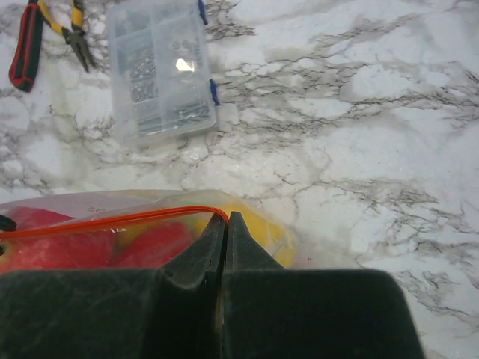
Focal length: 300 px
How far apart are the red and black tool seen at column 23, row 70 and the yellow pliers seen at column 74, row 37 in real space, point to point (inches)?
4
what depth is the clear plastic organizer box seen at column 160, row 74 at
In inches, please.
16
